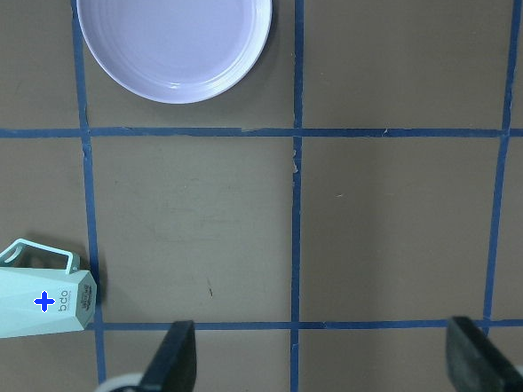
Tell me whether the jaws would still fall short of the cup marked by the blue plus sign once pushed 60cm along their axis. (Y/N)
N.
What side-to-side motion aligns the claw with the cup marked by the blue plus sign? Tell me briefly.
From here, 27.0cm left.
